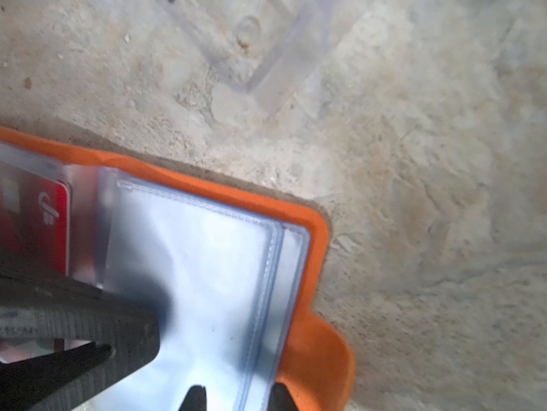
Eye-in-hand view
point (287, 116) z-depth:
94 mm.
closest between point (160, 379) and point (388, 292):
Point (388, 292).
Distance (point (173, 35), point (81, 350)):
99 mm.
d(point (95, 125), point (91, 136)):
4 mm.
camera range to point (81, 350):
100 mm.
Distance (point (160, 379), point (287, 116)):
103 mm.
